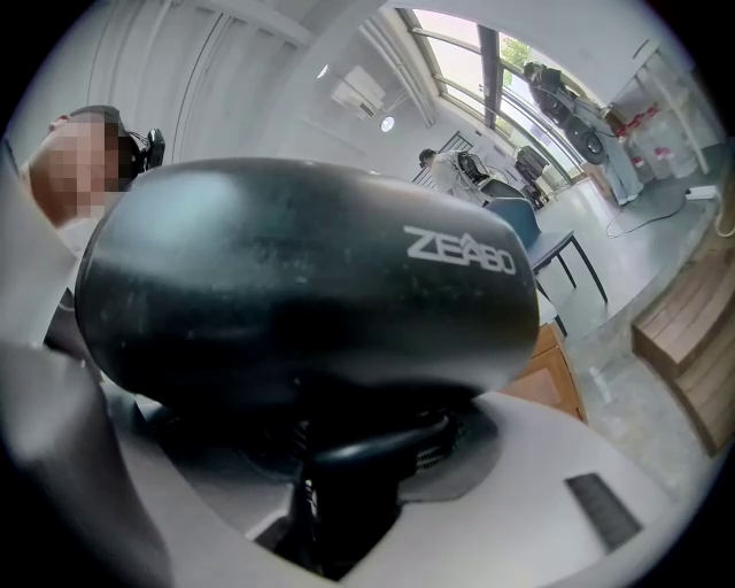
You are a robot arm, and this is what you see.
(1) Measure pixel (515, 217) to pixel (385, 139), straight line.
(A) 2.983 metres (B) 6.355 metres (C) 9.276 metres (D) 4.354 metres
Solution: (B)
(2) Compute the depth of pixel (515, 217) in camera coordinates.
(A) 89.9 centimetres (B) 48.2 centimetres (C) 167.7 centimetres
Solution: (A)
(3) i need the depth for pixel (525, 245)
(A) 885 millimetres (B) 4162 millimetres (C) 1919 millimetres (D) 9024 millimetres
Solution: (A)
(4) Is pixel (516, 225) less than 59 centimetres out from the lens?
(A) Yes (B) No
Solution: (B)
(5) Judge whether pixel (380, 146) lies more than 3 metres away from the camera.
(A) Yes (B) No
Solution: (A)
